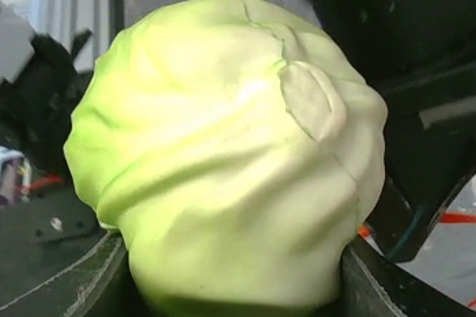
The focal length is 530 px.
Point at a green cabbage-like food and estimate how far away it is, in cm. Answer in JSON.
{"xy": [225, 144], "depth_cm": 9.8}
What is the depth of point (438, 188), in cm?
21.8
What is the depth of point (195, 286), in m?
0.101
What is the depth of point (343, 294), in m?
0.110
